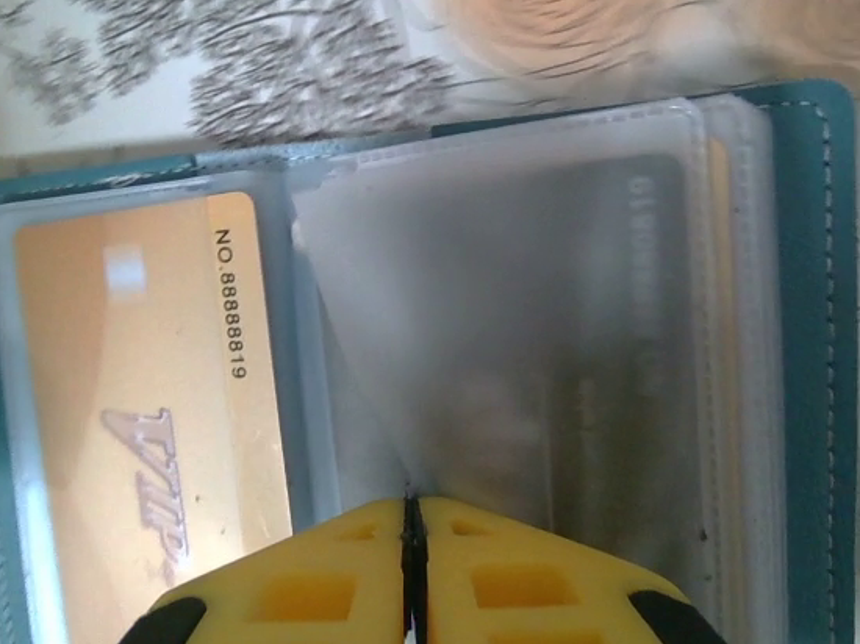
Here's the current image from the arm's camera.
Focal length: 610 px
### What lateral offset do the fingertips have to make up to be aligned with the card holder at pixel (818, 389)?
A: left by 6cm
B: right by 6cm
B

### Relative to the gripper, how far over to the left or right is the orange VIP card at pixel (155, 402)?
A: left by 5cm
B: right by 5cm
A

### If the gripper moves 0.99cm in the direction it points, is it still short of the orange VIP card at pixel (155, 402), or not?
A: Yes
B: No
A

